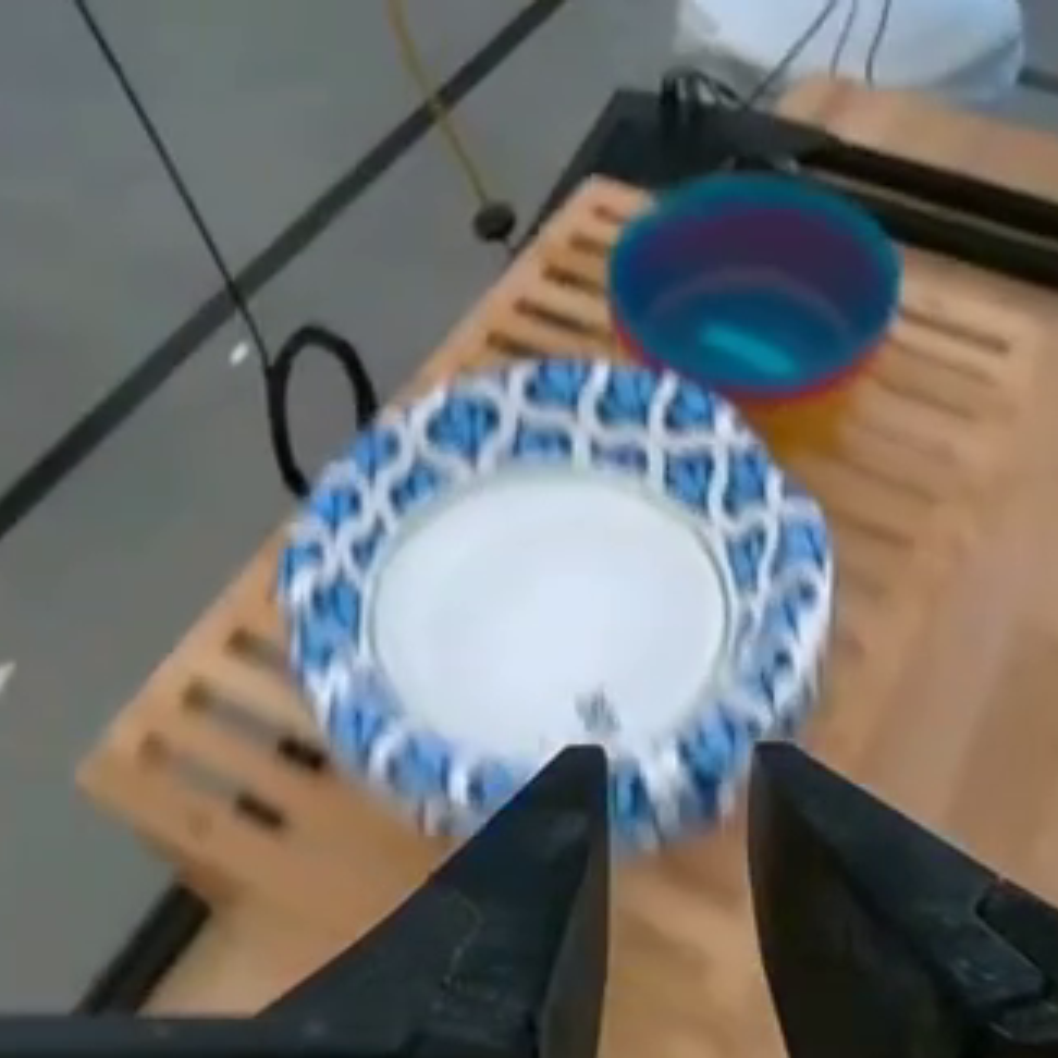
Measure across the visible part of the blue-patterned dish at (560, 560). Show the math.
Real size ≈ 18.0 cm
Opposite edges: (278, 580), (829, 619)
Size in pixels = √((829 − 278)² + (619 − 580)²) = 552 px
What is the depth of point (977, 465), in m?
0.45
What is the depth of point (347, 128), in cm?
222.2
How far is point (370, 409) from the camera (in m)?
1.74
